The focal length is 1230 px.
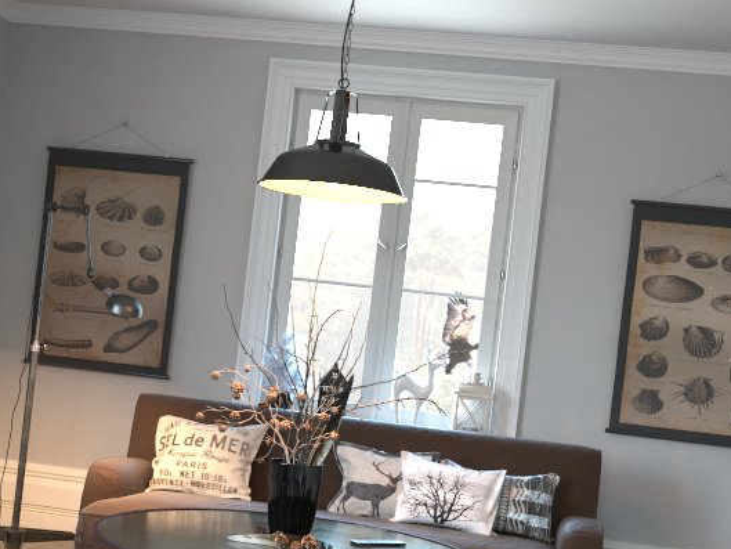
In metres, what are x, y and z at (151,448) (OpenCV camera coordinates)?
(-0.99, 0.80, 5.60)

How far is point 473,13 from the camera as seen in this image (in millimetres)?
5726

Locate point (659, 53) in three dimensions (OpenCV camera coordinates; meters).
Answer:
(1.42, -1.06, 6.01)

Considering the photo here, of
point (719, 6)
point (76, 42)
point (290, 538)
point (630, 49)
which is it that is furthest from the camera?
point (76, 42)

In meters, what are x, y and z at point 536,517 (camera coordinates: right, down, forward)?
(0.73, 1.03, 5.19)

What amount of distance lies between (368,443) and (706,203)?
2029 millimetres

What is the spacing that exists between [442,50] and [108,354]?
230cm

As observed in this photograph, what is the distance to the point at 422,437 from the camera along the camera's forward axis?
18.0 ft

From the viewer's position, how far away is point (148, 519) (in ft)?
13.7

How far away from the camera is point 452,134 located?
6.22 m

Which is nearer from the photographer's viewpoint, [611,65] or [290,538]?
[290,538]

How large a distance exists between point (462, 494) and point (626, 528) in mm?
1230

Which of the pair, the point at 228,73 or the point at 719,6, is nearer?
the point at 719,6

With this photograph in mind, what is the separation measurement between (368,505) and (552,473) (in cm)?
83

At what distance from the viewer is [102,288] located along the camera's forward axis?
194 inches

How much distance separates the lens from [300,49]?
630 cm

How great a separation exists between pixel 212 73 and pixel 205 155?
0.42 m

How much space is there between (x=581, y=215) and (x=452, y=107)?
84 cm

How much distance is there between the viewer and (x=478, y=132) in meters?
6.20

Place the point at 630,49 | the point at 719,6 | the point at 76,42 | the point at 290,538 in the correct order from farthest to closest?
the point at 76,42
the point at 630,49
the point at 719,6
the point at 290,538

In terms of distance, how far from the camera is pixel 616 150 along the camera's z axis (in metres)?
6.06

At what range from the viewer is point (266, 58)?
6.32 metres
